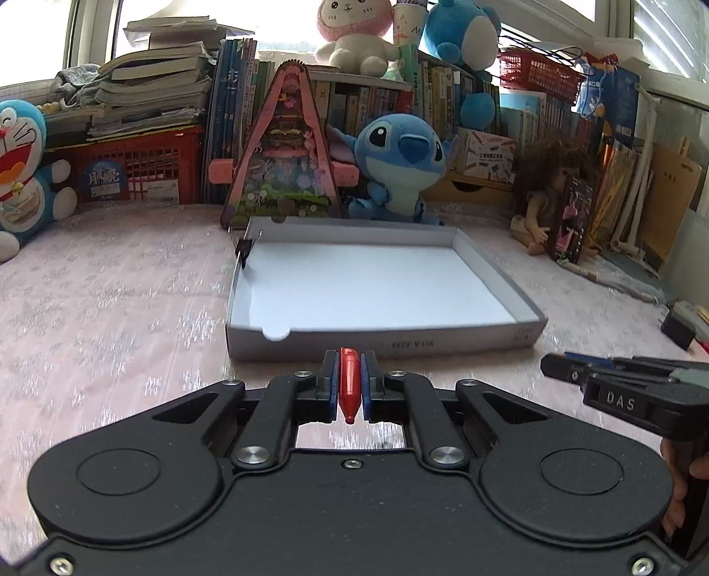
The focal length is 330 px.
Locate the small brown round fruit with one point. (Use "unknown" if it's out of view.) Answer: unknown
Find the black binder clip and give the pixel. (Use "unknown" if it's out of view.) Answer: <244, 253>
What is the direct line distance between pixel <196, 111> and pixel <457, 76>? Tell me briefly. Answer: 50.0cm or so.
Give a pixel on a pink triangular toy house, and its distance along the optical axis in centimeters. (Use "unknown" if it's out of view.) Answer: <283, 150>, 43.7cm
